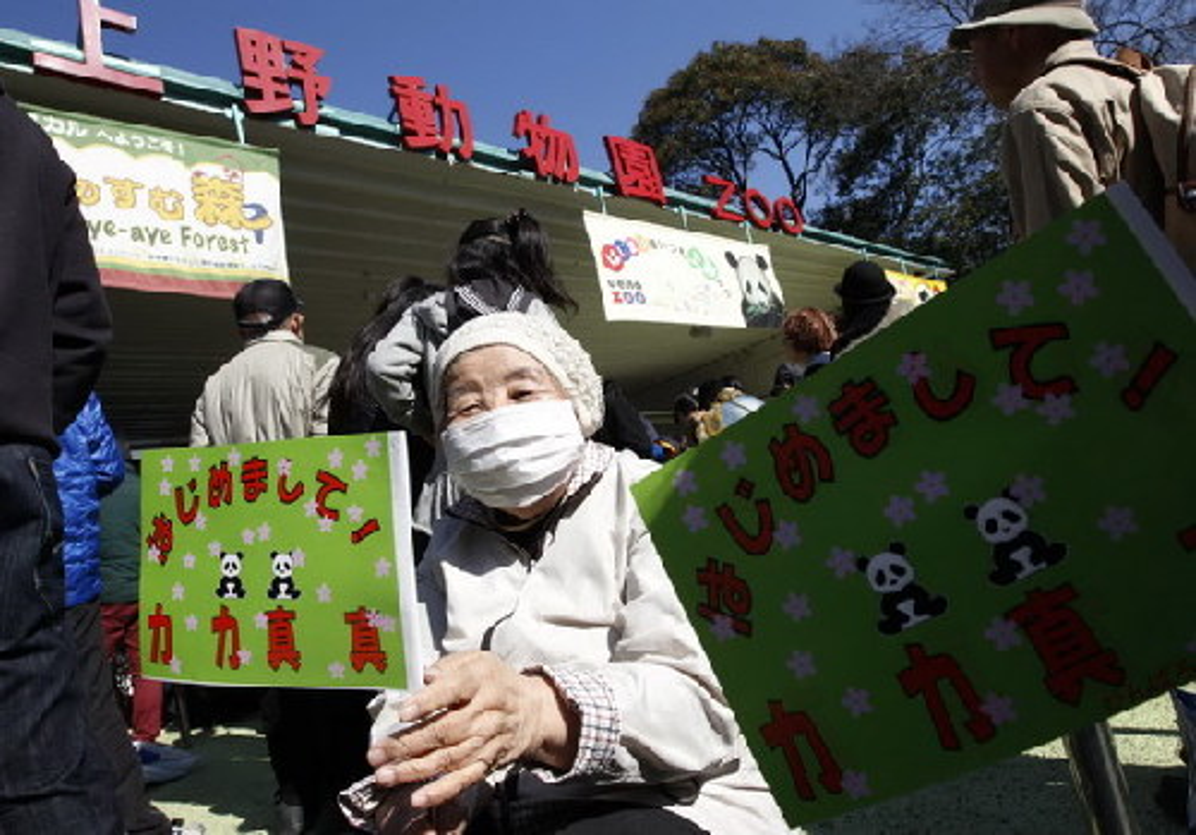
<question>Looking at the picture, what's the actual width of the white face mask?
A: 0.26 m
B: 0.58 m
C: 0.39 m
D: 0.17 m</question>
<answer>D</answer>
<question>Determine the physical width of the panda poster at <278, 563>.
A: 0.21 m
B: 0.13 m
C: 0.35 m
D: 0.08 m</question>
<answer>C</answer>
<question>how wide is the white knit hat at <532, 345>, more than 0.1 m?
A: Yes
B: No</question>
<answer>A</answer>
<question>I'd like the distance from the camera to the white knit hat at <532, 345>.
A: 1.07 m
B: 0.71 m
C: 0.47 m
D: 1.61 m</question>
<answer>D</answer>
